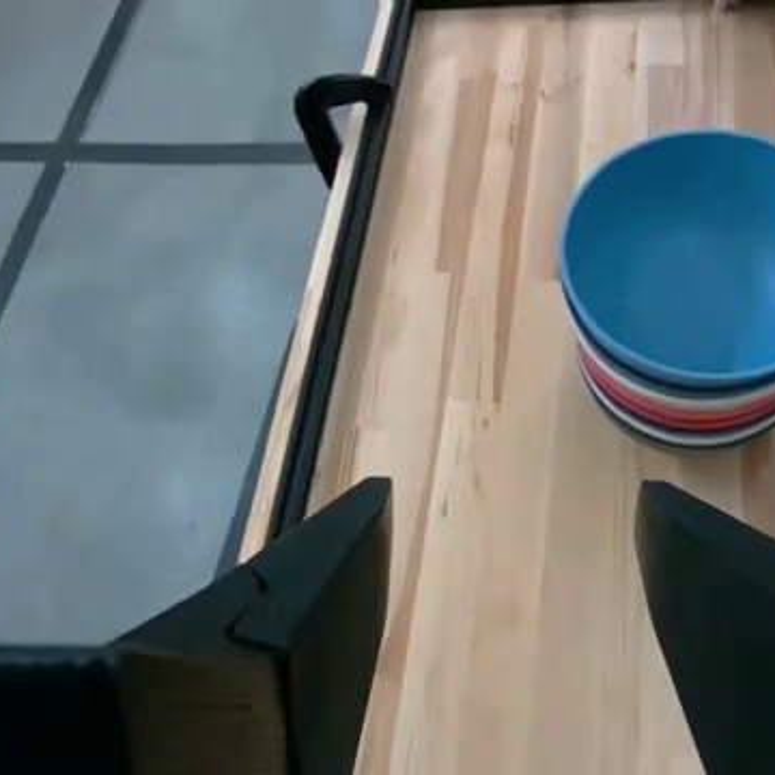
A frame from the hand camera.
If the end effector travels 600 mm straight along where it's pointed, does it stop short of the blue bowl at column 713, row 244?
A) Yes B) No
Answer:
B
Left of the end effector or right of it, where's the blue bowl at column 713, row 244?
A) right B) left
Answer:
A
